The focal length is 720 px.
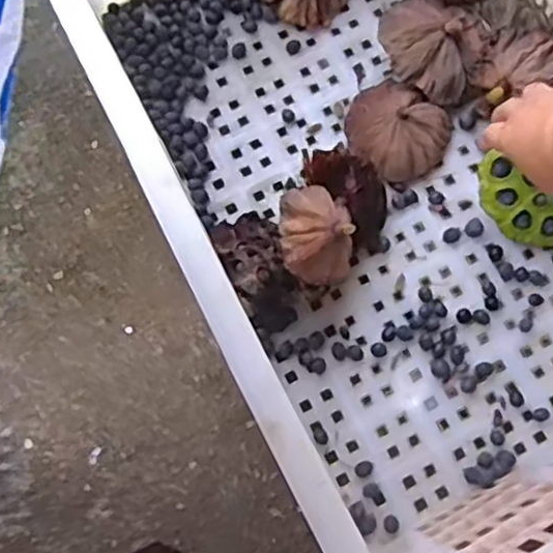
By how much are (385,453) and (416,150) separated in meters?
0.26

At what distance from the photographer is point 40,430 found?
0.62 metres

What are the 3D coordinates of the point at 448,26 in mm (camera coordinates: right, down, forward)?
(154, -223, 626)

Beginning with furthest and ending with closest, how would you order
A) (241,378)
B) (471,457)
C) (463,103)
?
1. (463,103)
2. (471,457)
3. (241,378)

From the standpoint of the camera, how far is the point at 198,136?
2.170 feet

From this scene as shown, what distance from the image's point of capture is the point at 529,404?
59.7 centimetres

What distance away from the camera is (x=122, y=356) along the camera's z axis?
24.98 inches

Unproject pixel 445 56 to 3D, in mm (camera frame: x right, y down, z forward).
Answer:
(153, -198, 633)

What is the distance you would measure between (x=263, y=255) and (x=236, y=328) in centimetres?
24.4

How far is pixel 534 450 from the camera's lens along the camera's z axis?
58.6 centimetres

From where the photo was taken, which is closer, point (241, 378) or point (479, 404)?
point (241, 378)

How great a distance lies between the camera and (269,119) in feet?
2.20

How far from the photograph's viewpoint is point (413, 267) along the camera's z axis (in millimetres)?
628

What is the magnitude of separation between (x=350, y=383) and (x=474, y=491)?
5.09 inches

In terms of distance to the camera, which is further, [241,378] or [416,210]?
[416,210]

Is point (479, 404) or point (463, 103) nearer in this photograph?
point (479, 404)

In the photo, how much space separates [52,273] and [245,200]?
0.18 metres

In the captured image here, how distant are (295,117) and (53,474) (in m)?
0.37

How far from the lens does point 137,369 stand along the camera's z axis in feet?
2.07

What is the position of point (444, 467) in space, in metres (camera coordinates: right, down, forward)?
(0.138, 0.154, 0.587)

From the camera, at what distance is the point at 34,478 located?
24.11 inches

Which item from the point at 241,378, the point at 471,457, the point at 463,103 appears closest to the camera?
the point at 241,378

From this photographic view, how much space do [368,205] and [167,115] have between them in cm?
20.4
